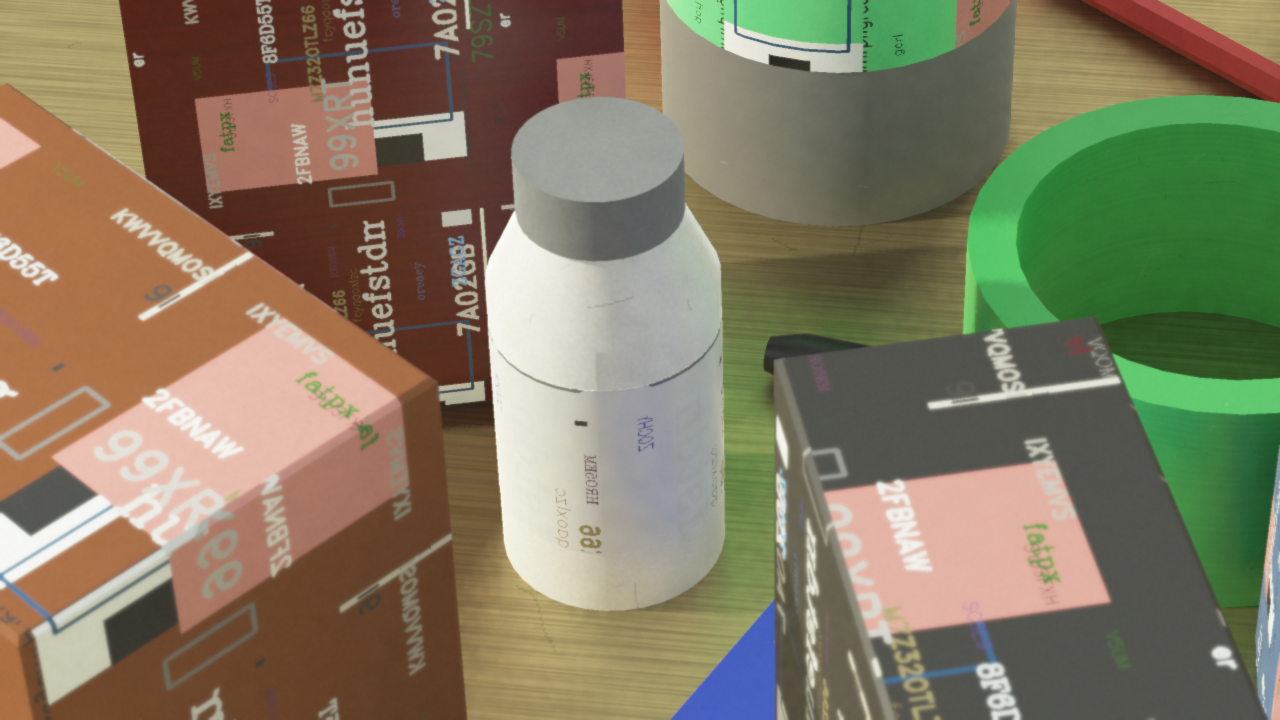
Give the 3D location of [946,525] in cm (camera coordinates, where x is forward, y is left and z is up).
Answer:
(39.0, -3.4, -1.9)

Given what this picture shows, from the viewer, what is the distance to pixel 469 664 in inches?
25.09

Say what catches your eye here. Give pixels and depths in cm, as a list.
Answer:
- bottle [606, 361]: 60.7 cm

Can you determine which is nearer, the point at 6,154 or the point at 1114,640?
the point at 1114,640

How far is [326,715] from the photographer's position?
1.426ft

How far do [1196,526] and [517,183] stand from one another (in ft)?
0.459

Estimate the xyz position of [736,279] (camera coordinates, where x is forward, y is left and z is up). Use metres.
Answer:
(0.719, -0.020, 0.017)

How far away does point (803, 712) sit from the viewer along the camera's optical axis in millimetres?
428

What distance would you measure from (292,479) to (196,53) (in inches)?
9.20

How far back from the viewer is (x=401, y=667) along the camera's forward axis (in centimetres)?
44.1

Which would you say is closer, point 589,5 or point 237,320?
point 237,320

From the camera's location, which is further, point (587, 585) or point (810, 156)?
point (810, 156)

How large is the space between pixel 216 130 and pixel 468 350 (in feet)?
0.243

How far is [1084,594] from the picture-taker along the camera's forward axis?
1.250 feet

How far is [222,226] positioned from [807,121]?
0.131 metres

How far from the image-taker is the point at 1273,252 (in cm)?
69.2

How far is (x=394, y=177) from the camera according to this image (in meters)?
0.652

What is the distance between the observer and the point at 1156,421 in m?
0.617
